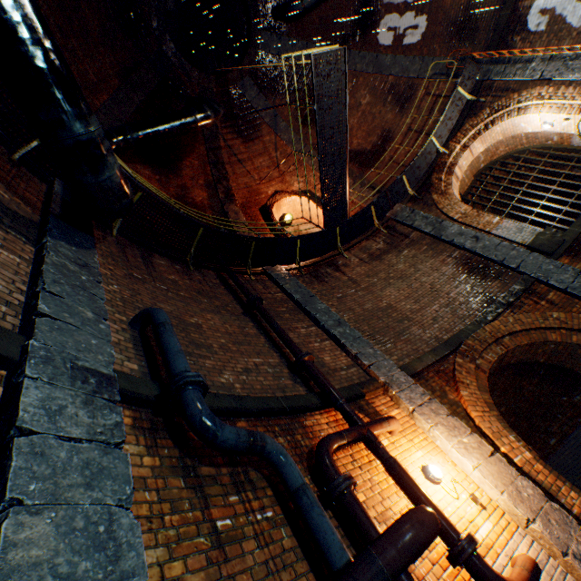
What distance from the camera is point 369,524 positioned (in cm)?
280

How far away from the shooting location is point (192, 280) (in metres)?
6.78

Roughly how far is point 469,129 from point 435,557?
12.1 m

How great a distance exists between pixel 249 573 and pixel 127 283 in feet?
13.3

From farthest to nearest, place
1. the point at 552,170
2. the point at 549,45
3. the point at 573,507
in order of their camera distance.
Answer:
the point at 552,170 > the point at 549,45 > the point at 573,507

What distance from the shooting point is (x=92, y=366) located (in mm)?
2301

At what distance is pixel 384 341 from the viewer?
279 inches

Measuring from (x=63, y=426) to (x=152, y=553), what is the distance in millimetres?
939

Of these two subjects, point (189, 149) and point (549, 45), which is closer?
point (549, 45)

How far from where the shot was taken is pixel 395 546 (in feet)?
6.28

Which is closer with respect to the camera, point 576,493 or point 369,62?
point 576,493

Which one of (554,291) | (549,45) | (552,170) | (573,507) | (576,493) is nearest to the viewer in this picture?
(573,507)

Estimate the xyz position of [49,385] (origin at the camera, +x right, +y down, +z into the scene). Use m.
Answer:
(-1.54, 0.60, 1.85)

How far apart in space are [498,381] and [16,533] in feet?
36.1

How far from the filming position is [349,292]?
8805 millimetres

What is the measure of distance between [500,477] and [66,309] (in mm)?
6013

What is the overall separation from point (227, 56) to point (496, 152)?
38.9ft

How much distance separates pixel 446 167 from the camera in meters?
10.6

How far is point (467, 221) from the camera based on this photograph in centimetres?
935

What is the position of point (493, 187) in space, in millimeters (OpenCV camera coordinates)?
(9505, -4827, 13609)

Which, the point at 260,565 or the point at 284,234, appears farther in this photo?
the point at 284,234

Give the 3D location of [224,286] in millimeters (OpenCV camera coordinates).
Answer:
(-1698, -105, 7496)

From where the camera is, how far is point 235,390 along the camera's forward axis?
4031mm
